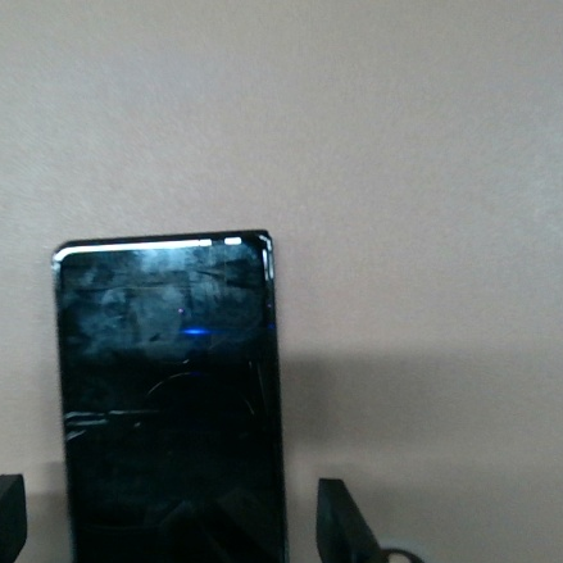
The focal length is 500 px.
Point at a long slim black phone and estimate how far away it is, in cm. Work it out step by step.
Position in the image: (169, 368)
Edge pixels: (65, 433), (280, 422)
Span in pixels = √((280 − 65)² + (433 − 422)²) = 215 px
Physical span ≈ 7.0 cm
Distance = focal length × physical span / span in pixels = 500 × 7.0 / 215 = 16.3 cm
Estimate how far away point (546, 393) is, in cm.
17.2
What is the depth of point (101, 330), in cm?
16.0
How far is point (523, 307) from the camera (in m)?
0.171
